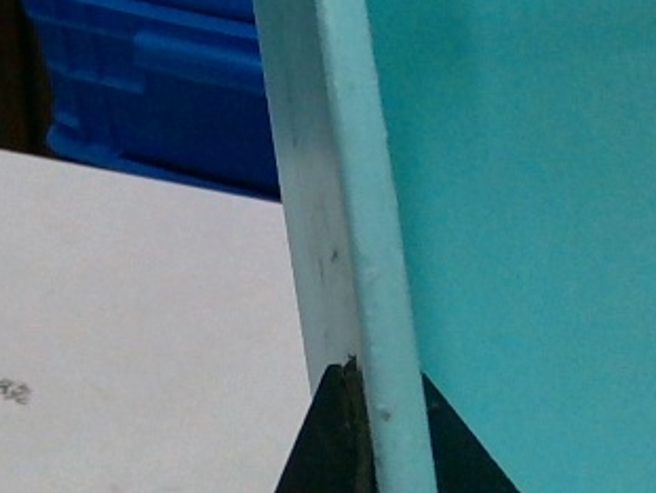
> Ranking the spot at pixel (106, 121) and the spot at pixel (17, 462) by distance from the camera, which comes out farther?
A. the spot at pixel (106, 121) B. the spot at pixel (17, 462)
A
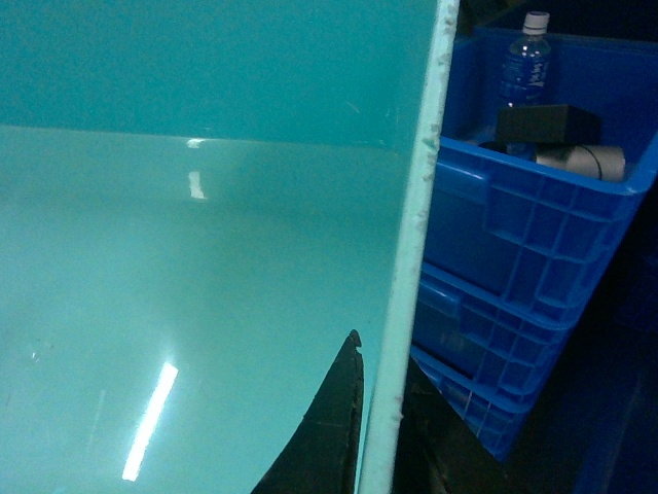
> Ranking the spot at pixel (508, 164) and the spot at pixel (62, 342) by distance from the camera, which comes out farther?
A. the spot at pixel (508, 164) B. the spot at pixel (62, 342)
A
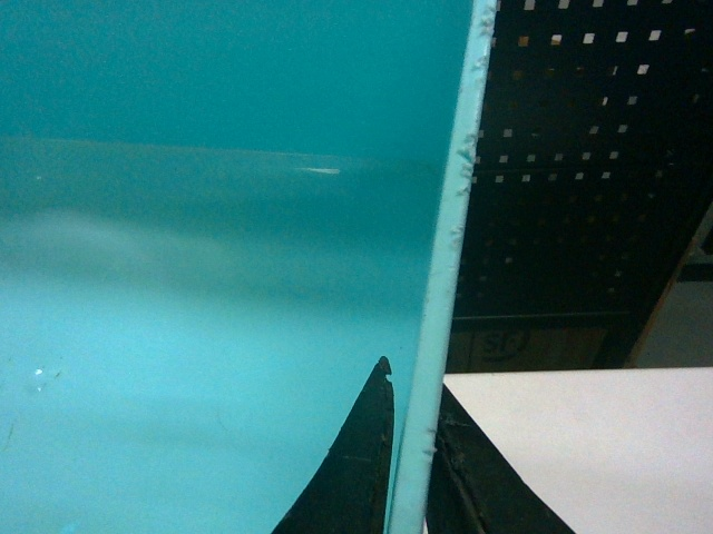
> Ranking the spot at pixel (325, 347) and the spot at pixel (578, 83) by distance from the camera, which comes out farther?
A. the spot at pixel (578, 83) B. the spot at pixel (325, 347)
A
